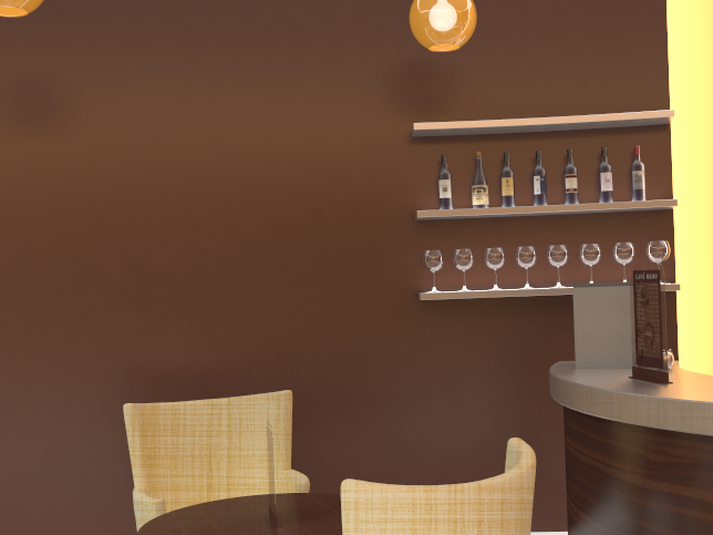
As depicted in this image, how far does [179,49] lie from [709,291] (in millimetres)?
3314

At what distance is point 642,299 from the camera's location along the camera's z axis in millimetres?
3458

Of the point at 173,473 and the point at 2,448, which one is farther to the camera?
the point at 2,448

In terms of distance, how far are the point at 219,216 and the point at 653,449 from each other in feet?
9.16

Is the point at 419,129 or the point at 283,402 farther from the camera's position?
the point at 419,129

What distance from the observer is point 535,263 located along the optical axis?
199 inches

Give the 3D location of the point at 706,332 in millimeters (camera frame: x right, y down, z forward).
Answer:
(2085, 388, 5746)

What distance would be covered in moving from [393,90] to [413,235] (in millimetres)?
780

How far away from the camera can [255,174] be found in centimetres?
519

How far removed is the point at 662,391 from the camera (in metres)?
3.10

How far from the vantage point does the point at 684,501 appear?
117 inches

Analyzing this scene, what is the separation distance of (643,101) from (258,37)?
2.05 metres

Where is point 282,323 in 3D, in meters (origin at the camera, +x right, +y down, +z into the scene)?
(-0.39, 0.30, 5.20)

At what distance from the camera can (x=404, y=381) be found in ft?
17.2

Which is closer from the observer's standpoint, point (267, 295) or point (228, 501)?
point (228, 501)

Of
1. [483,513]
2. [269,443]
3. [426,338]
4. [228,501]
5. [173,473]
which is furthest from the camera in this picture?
[426,338]

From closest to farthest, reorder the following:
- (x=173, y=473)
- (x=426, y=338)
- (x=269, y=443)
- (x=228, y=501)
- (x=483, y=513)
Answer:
1. (x=483, y=513)
2. (x=269, y=443)
3. (x=228, y=501)
4. (x=173, y=473)
5. (x=426, y=338)

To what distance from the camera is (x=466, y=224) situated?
5.24 metres

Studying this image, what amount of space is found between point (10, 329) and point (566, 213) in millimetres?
2866

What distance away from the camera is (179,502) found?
4.28 meters

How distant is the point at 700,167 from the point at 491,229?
1.48 meters

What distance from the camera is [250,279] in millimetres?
5181

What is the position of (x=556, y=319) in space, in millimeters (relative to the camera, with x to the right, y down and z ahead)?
(1067, 278, 5193)
